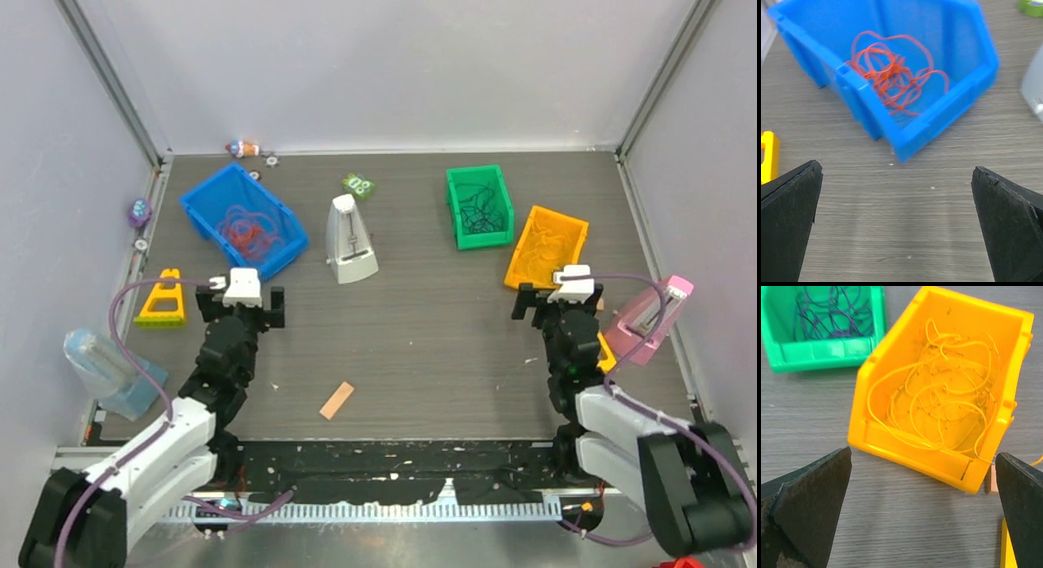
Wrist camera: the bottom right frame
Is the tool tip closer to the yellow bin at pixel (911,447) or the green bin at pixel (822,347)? The yellow bin.
